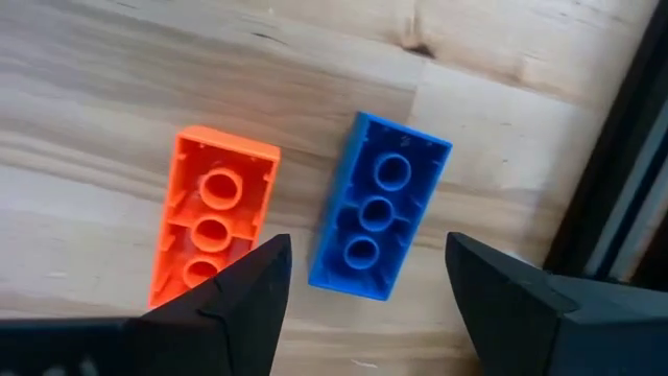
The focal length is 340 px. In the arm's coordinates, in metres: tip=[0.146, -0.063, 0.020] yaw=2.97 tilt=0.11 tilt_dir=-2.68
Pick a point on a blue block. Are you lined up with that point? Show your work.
Blue block: pixel (378, 205)
Spot straight below the gripper: (365, 227)
Gap right in the image ≈ 0.005 m
Gap up in the image ≈ 0.007 m
Image right, in the arm's axes = (cos(yaw), sin(yaw)) = (cos(2.97), sin(2.97)) = (-0.985, 0.171)
Image up, in the arm's axes = (-sin(yaw), cos(yaw)) = (-0.171, -0.985)
Move = gap right × image right + gap up × image up = 0.005 × (-0.985, 0.171) + 0.007 × (-0.171, -0.985) = (-0.006, -0.006) m
Goal = tip + move = (0.146, -0.063) + (-0.006, -0.006) = (0.140, -0.069) m
Distance to move = √((-0.006)² + (-0.006)²) = 0.008 m
Lined up (within 0.02 m)? 0.008 < 0.02, so yes
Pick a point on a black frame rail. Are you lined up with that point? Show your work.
Black frame rail: pixel (616, 210)
Spot straight below the gripper: (365, 227)
Gap right in the image ≈ 0.107 m
Gap up in the image ≈ 0.000 m
Image right, in the arm's axes = (cos(yaw), sin(yaw)) = (cos(2.97), sin(2.97)) = (-0.985, 0.171)
Image up, in the arm's axes = (-sin(yaw), cos(yaw)) = (-0.171, -0.985)
Move = gap right × image right + gap up × image up = 0.107 × (-0.985, 0.171) + 0.000 × (-0.171, -0.985) = (-0.105, 0.018) m
Goal = tip + move = (0.146, -0.063) + (-0.105, 0.018) = (0.041, -0.045) m
Distance to move = √((-0.105)² + 0.018²) = 0.107 m
Lined up (within 0.02 m)? 0.107 ≥ 0.02, so no
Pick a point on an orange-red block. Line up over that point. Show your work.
Orange-red block: pixel (214, 224)
Spot straight below the gripper: (365, 227)
Gap right in the image ≈ -0.053 m
Gap up in the image ≈ 0.004 m
Image right, in the arm's axes = (cos(yaw), sin(yaw)) = (cos(2.97), sin(2.97)) = (-0.985, 0.171)
Image up, in the arm's axes = (-sin(yaw), cos(yaw)) = (-0.171, -0.985)
Move = gap right × image right + gap up × image up = -0.053 × (-0.985, 0.171) + 0.004 × (-0.171, -0.985) = (0.052, -0.013) m
Goal = tip + move = (0.146, -0.063) + (0.052, -0.013) = (0.198, -0.076) m
Distance to move = √(0.052² + (-0.013)²) = 0.054 m
Lined up already (within 0.02 m)? 0.054 ≥ 0.02, so no
